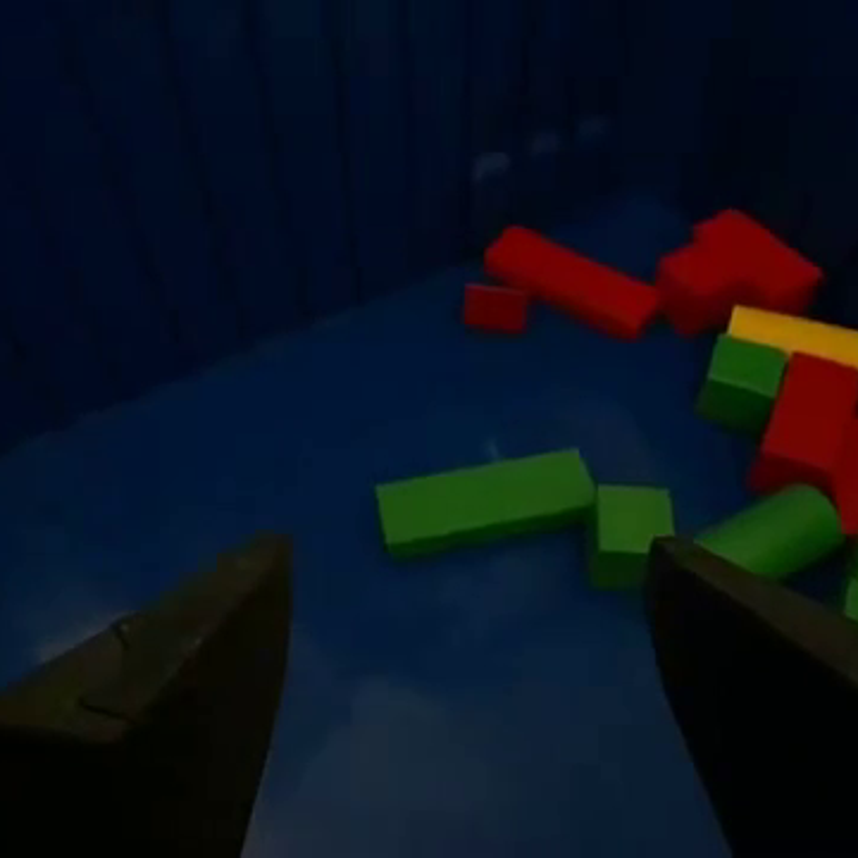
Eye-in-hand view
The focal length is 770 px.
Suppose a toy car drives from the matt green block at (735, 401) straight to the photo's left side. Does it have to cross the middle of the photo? Yes
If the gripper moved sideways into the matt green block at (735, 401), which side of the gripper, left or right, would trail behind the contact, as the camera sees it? Left
